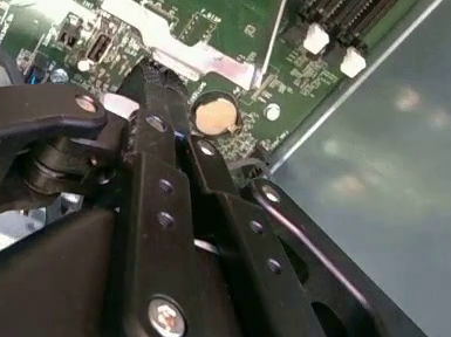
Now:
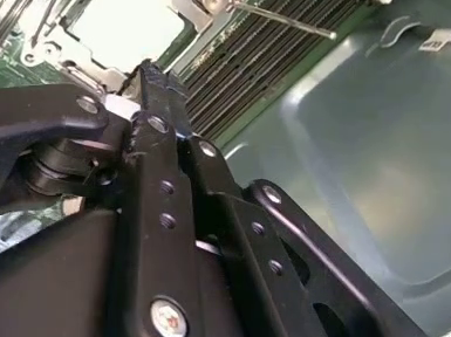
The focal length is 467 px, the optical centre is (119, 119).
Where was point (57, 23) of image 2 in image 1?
out of view
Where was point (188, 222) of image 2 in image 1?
on the gripper
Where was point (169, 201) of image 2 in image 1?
on the gripper
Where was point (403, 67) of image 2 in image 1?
out of view
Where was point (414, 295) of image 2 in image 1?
out of view
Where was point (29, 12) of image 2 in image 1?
out of view
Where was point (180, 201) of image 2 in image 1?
on the gripper
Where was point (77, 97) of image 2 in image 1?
on the gripper
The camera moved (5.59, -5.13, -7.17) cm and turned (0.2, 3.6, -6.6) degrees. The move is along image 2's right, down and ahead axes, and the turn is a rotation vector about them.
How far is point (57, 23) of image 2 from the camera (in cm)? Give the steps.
Same point in image 1: out of view, so can't triangulate
Estimated depth: about 22.6 cm
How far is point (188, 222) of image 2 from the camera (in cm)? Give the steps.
Same point in image 1: it moves with the camera, so can't triangulate
Estimated depth: about 8.6 cm
